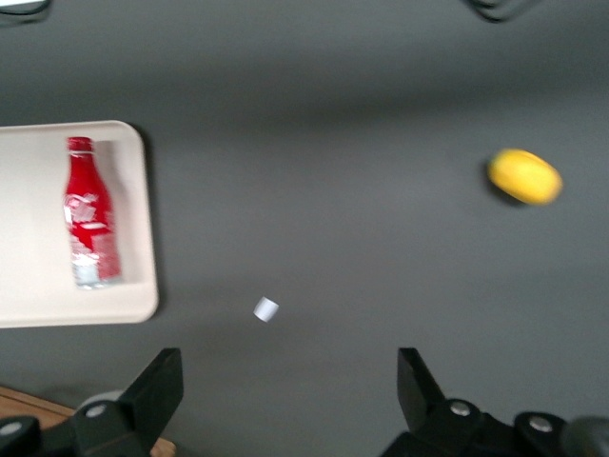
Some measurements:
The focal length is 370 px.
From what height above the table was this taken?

19.3 inches

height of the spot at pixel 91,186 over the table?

1.2 inches

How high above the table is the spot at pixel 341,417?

0.0 inches

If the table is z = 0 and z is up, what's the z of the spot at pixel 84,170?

1.2 inches

